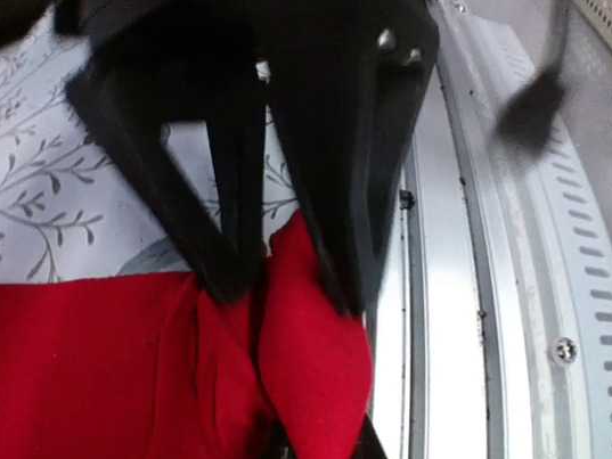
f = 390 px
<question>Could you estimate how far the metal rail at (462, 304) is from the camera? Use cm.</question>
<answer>13.1 cm</answer>
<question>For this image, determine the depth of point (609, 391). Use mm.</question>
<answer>113 mm</answer>
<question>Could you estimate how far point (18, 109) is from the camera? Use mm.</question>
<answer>160 mm</answer>
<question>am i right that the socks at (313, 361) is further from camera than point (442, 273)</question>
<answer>no</answer>
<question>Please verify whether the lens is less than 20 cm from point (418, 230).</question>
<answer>yes</answer>
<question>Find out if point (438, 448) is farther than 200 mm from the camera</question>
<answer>no</answer>
